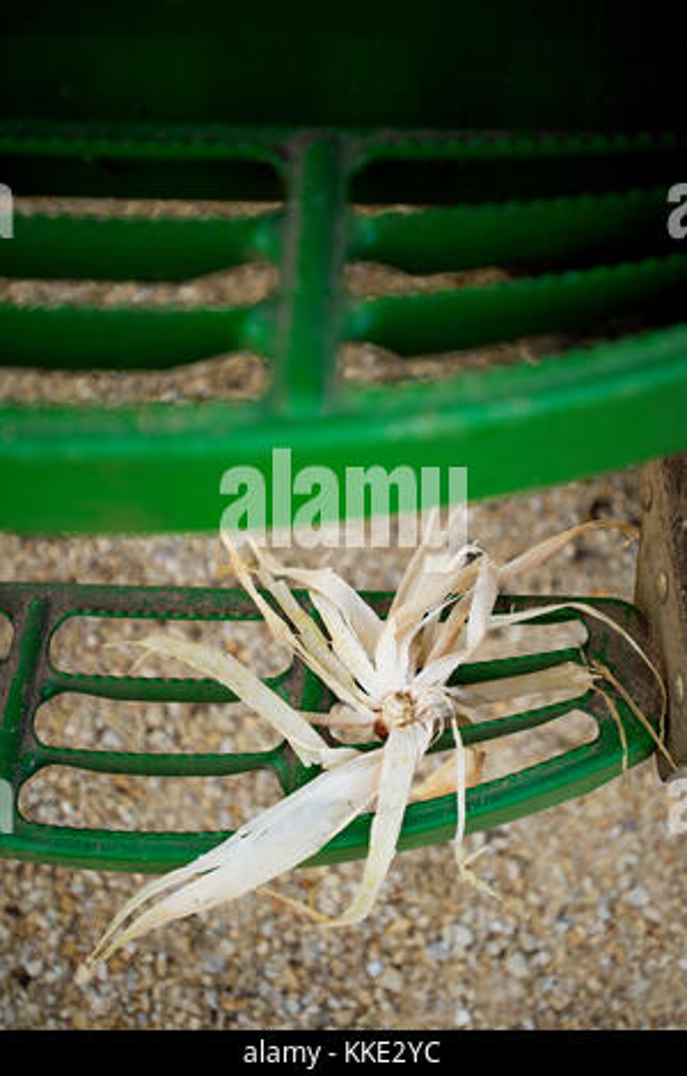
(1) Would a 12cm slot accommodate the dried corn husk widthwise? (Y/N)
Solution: N.
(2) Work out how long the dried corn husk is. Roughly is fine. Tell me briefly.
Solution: Best guess, 30cm.
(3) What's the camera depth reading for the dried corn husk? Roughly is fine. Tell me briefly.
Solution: 94cm, roughly.
